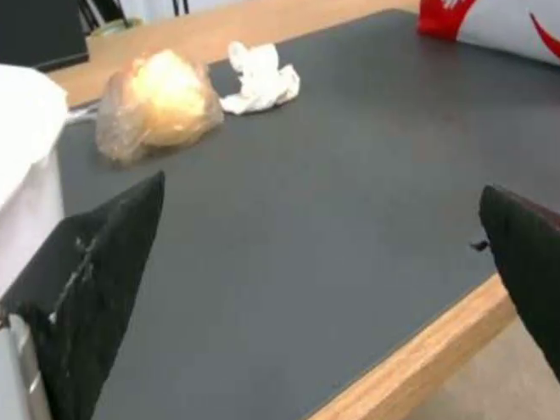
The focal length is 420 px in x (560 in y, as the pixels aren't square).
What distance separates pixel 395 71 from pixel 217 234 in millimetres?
273

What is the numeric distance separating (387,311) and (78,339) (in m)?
0.164

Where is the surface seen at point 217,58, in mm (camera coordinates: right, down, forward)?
(-81, -148, 533)

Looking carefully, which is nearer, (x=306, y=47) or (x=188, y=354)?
(x=188, y=354)

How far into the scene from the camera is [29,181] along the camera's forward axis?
14.5 cm

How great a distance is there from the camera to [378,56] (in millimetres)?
481

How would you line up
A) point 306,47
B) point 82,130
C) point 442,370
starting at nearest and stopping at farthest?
point 442,370 → point 82,130 → point 306,47

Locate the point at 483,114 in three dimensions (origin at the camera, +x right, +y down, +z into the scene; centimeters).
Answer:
(17.9, -6.3, 35.5)

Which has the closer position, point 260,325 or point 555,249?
point 555,249

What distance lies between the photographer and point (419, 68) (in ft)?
1.455

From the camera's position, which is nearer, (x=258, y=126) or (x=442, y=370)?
(x=442, y=370)

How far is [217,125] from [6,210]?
0.844 feet

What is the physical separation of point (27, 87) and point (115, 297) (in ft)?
0.535

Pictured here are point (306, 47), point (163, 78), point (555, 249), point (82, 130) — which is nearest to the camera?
point (555, 249)

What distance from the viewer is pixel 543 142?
1.035 ft

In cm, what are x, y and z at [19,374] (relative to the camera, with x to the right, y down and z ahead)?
(-4.2, 2.0, 6.7)

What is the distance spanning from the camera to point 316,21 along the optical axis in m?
0.624

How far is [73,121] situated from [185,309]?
266mm

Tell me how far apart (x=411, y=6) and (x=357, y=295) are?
1.741ft

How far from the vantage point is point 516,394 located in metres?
1.057

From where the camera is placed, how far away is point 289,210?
284 millimetres

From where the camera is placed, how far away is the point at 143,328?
0.220m

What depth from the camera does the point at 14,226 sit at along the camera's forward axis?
5.55 inches
